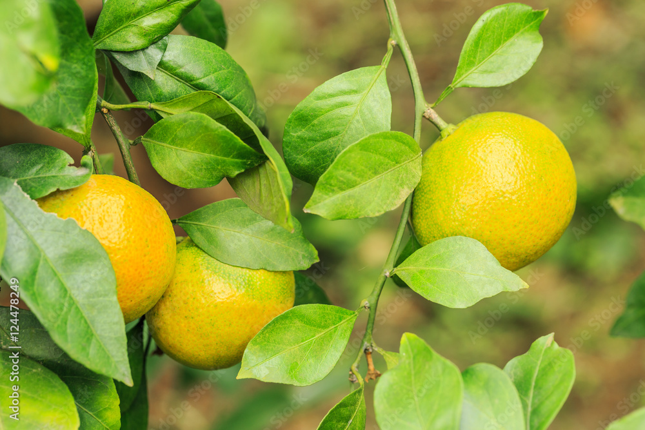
<question>Estimate the ripe yellow orange near x=497, y=187's real width, not how big it looks in the image.
(A) 65 millimeters
(B) 110 millimeters</question>
<answer>(A)</answer>
<question>Now find how far the ripe yellow orange near x=497, y=187 is from the leaf midrib near x=306, y=342.
(A) 98 millimeters
(B) 147 millimeters
(C) 220 millimeters</question>
<answer>(A)</answer>
<question>What's the camera depth reading for the ripe yellow orange near x=497, y=187?
(A) 127 millimeters
(B) 275 millimeters
(C) 597 millimeters
(D) 1297 millimeters</question>
<answer>(B)</answer>
<question>Any idea how wide the leaf midrib near x=306, y=342 is?</question>
<answer>1 millimeter</answer>
